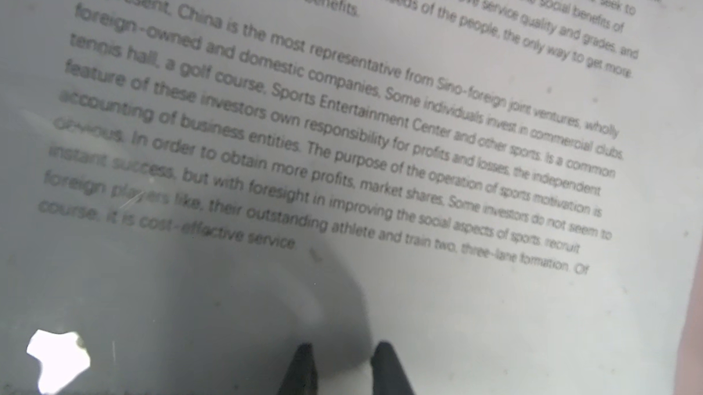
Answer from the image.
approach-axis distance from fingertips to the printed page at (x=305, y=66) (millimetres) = 29
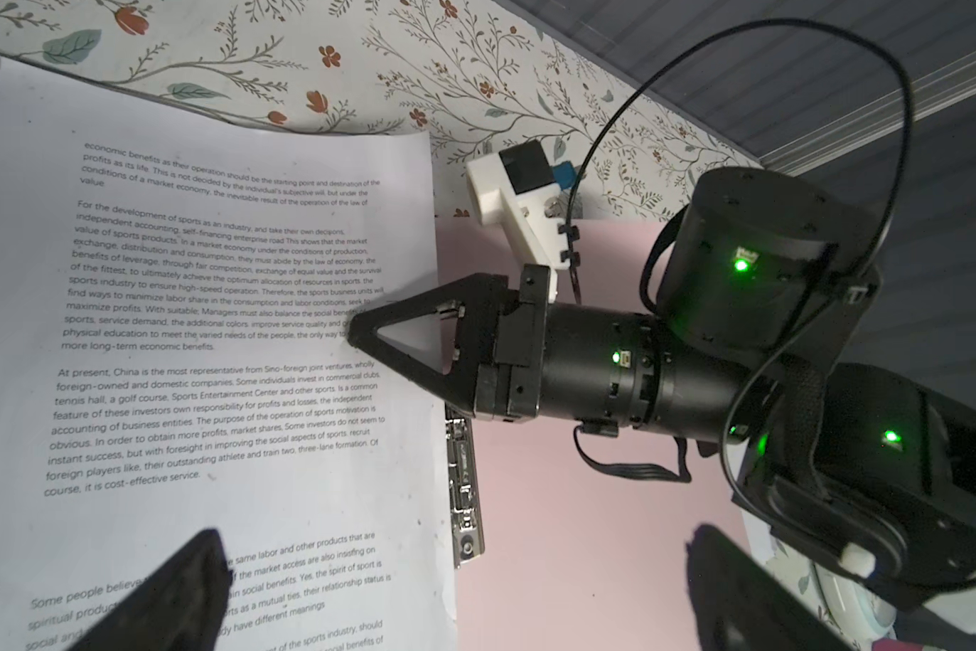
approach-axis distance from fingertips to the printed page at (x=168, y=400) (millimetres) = 116
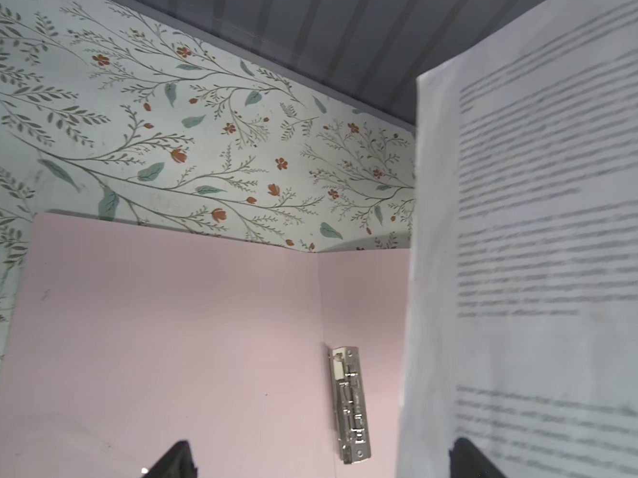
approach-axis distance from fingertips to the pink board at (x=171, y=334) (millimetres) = 170
